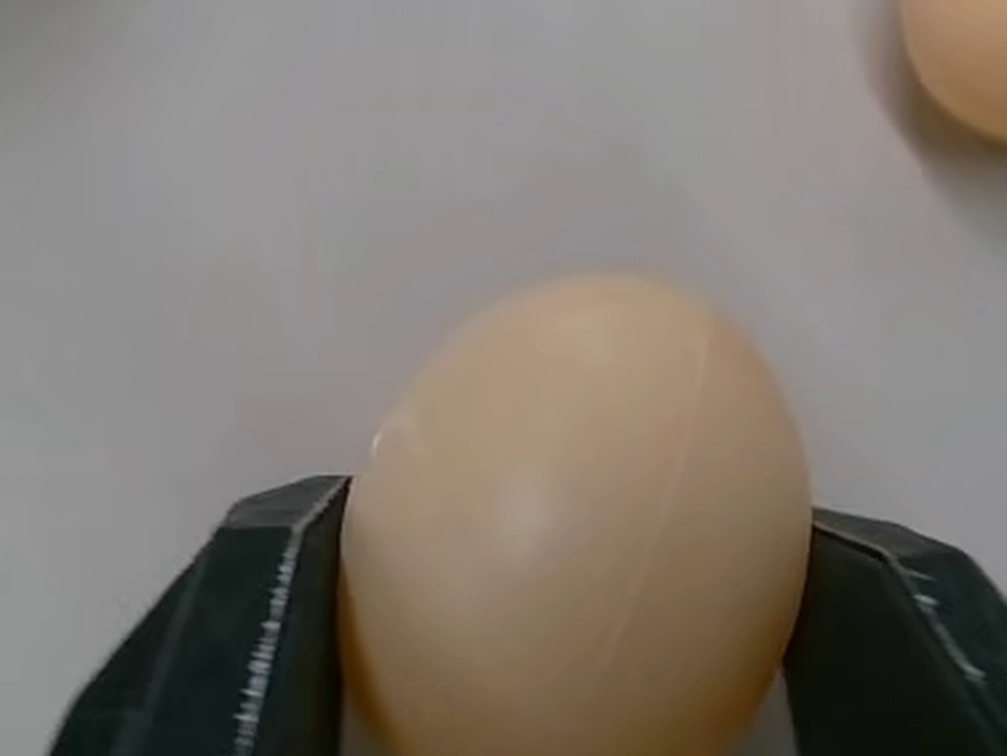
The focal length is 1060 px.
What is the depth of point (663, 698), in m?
0.077
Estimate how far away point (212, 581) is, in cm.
7.4
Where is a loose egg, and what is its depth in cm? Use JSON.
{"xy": [572, 548], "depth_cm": 7.5}
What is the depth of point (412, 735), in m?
0.082
